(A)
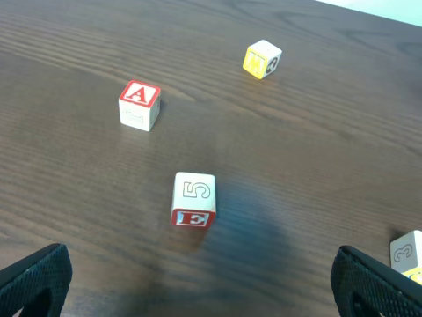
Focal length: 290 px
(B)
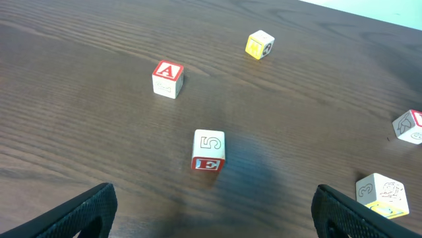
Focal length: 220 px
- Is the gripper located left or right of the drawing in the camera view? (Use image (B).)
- Left.
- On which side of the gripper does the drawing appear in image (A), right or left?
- Right.
